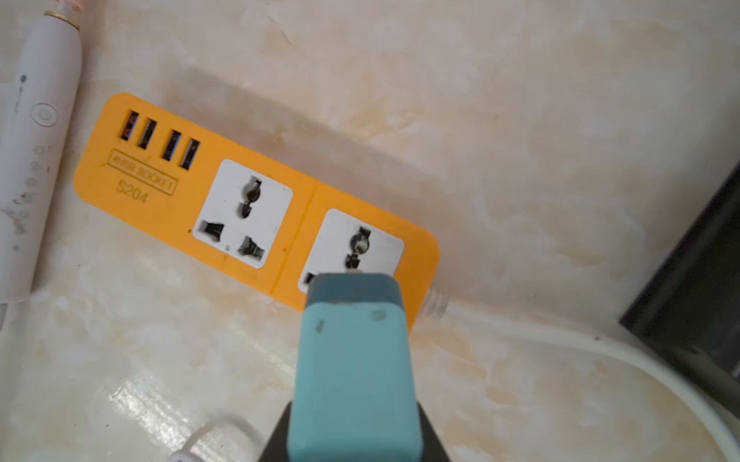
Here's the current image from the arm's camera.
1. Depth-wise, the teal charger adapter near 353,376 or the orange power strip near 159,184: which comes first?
teal charger adapter
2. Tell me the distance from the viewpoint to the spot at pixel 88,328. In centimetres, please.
16.7
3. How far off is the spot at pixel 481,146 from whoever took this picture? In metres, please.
0.166
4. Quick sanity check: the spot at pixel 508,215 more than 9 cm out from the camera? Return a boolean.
True
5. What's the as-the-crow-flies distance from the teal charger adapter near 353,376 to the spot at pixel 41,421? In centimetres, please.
19.8
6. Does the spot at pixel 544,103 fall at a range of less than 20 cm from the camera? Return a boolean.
True
